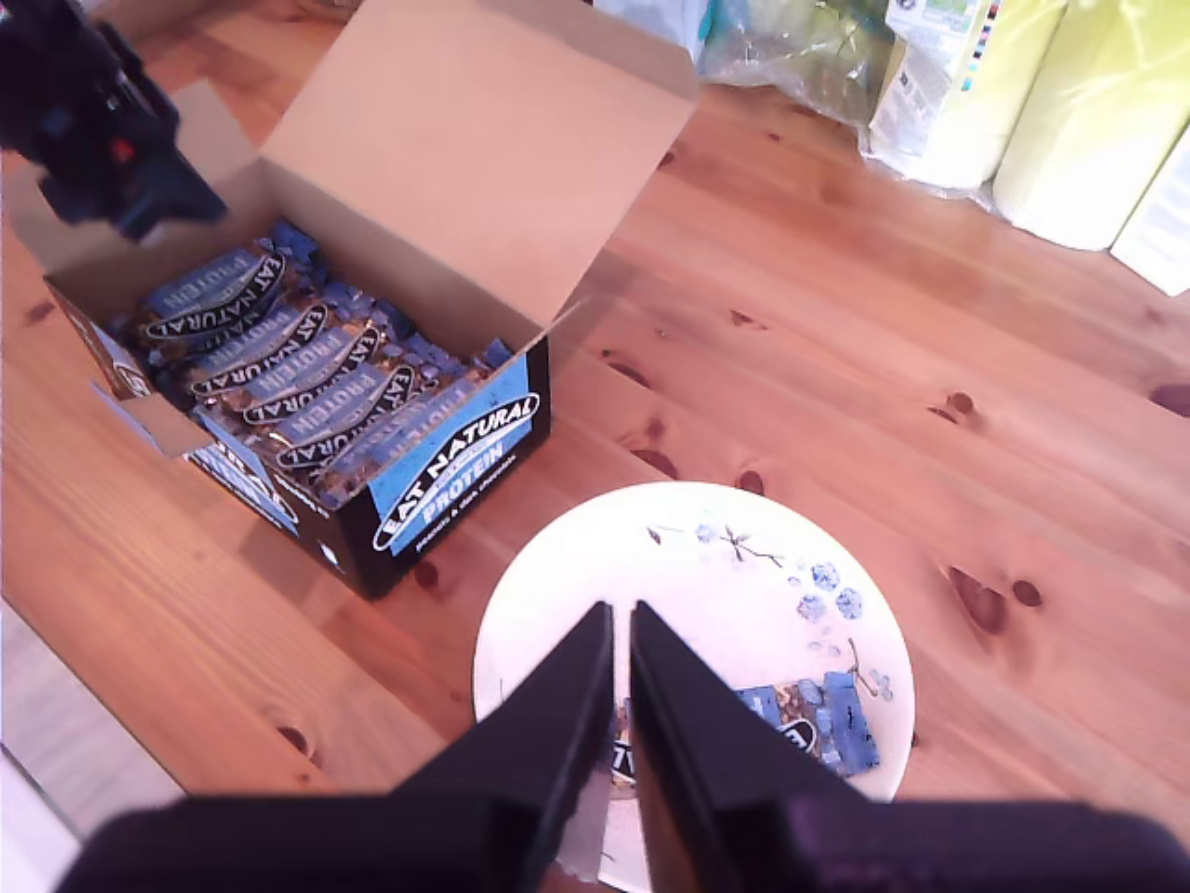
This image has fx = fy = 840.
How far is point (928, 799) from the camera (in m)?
0.376
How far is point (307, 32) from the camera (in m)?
0.775
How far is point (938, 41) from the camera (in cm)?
55.0
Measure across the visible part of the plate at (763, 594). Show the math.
Actual size ≈ 18.9 cm
Edge pixels: (500, 582), (909, 665)
Size in pixels = √((909 - 500)² + (665 - 582)²) = 417 px
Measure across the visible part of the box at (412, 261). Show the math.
Actual size ≈ 31.2 cm
Edge pixels: (135, 422), (695, 97)
Size in pixels = √((695 - 135)² + (422 - 97)²) = 647 px
